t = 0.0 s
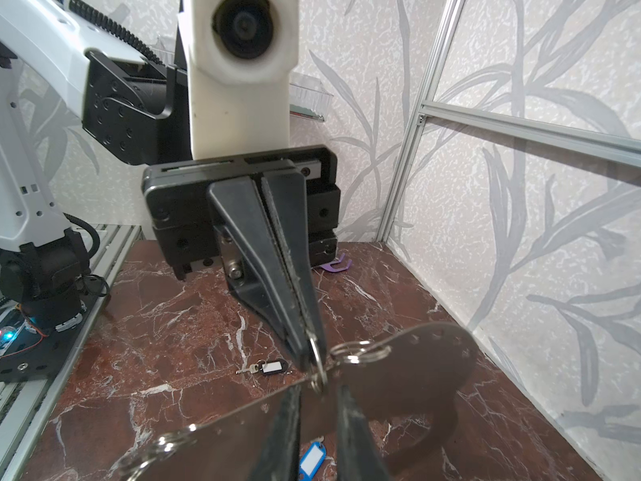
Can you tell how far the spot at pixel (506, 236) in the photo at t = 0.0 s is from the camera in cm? roughly 56.6 cm
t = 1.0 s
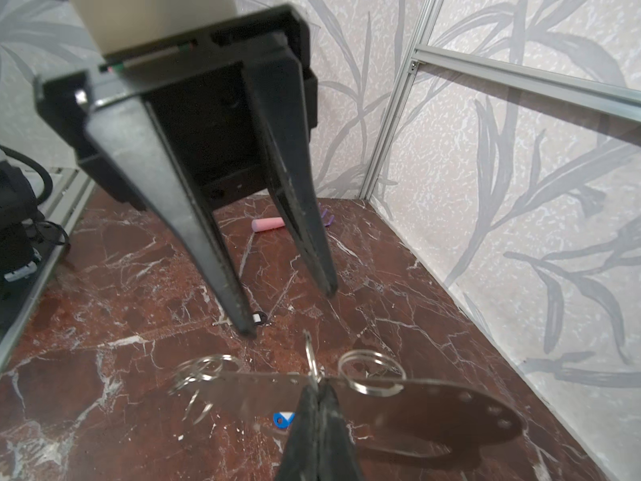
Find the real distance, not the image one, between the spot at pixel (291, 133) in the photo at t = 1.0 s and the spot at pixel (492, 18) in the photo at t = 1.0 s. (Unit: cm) roughly 69.1 cm
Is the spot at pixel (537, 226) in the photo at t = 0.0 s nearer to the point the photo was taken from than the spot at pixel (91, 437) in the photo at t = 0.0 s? no
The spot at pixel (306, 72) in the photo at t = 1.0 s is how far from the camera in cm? roughly 12.2 cm
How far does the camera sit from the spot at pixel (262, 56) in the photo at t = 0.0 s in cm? roughly 10.2 cm
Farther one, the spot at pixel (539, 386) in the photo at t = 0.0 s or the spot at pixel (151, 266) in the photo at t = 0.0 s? the spot at pixel (151, 266) in the photo at t = 0.0 s
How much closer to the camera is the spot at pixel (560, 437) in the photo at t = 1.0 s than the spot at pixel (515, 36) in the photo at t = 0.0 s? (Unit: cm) 15.0 cm
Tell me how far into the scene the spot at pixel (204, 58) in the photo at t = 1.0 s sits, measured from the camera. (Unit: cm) roughly 9.7 cm
